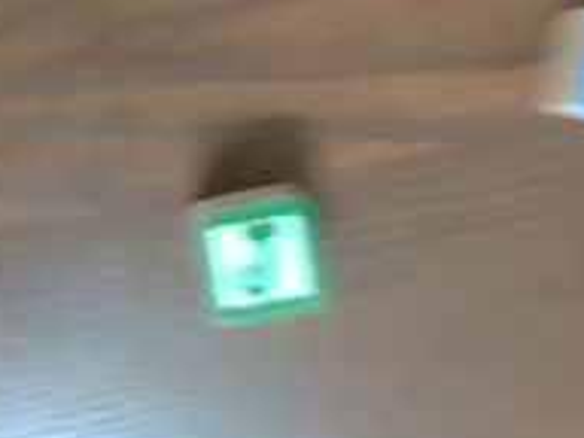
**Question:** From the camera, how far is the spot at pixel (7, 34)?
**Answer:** 27.9 centimetres

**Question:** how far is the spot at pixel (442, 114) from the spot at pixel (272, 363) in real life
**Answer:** 9.0 centimetres

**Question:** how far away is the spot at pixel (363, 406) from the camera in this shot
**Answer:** 31.1 centimetres

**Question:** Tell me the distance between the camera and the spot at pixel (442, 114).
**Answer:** 30.0 centimetres

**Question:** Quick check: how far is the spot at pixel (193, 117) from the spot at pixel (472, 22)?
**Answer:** 8.8 centimetres

